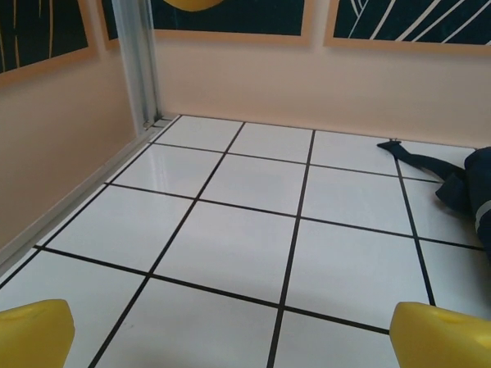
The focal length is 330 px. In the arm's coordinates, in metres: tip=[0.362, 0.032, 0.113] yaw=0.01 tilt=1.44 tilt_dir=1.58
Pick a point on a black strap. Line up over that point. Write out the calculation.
Black strap: at (422, 160)
Where the gripper would land: below the image
Gap right in the image ~ 0.220 m
Gap up in the image ~ 0.269 m
Image right, in the arm's axes = (cos(yaw), sin(yaw)) = (cos(0.01), sin(0.01)) = (1.000, 0.010)
Image up, in the arm's axes = (-sin(yaw), cos(yaw)) = (-0.010, 1.000)
Move = gap right * image right + gap up * image up = 0.220 * (1.000, 0.010) + 0.269 * (-0.010, 1.000) = (0.217, 0.271) m
Target = tip + move = (0.362, 0.032) + (0.217, 0.271) = (0.579, 0.303) m
Distance to move = sqrt(0.217**2 + 0.271**2) = 0.347 m
Lined up already (within 0.02 m)? 0.347 >= 0.02, so no
